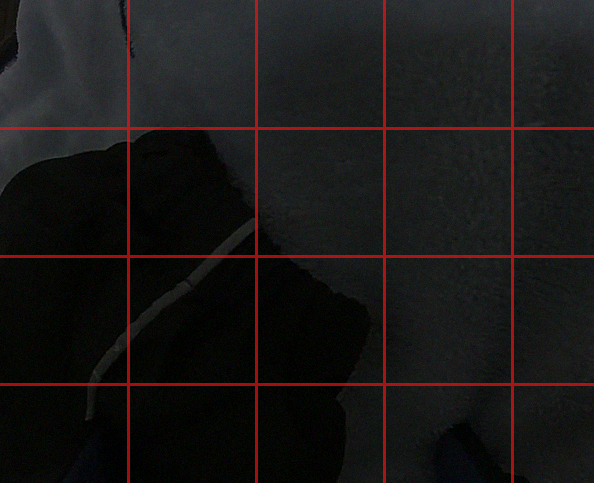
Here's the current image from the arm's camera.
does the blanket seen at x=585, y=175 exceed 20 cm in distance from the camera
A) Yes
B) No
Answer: B
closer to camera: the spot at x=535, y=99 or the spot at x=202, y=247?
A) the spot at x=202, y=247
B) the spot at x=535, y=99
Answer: B
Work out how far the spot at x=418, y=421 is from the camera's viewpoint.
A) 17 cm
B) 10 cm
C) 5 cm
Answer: B
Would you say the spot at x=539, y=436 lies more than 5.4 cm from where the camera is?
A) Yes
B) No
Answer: A
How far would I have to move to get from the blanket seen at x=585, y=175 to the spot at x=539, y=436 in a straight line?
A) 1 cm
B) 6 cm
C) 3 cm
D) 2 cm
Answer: B
